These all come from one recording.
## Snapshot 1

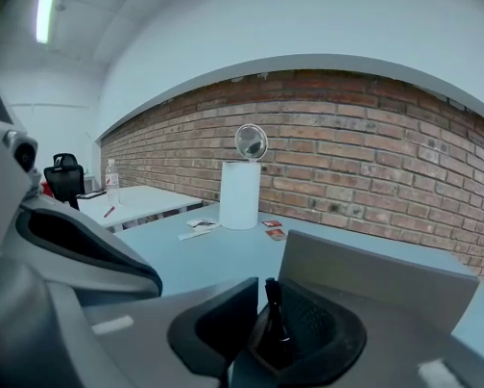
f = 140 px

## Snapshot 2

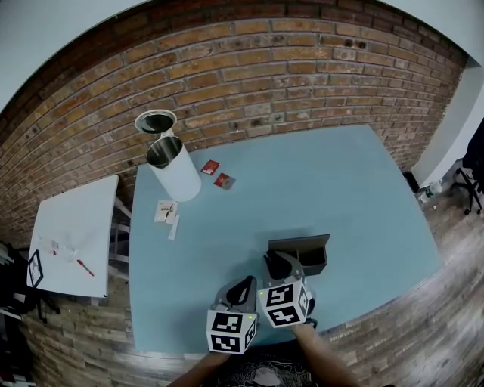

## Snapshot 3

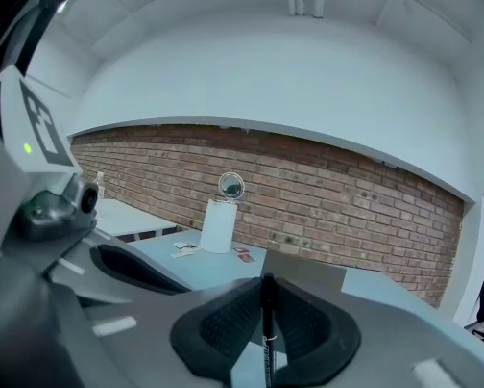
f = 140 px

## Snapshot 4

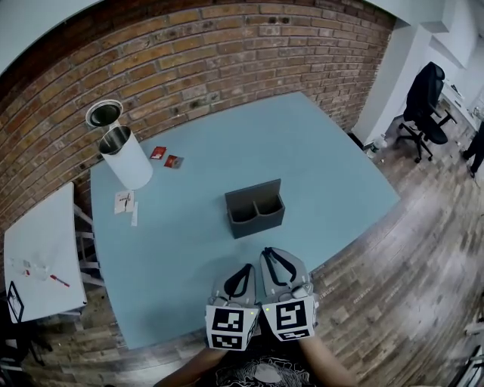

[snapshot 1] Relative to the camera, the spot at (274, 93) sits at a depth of 58.9 centimetres.
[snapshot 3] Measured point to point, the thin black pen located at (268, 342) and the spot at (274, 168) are 77.1 centimetres apart.
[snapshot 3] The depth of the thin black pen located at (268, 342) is 9.0 centimetres.
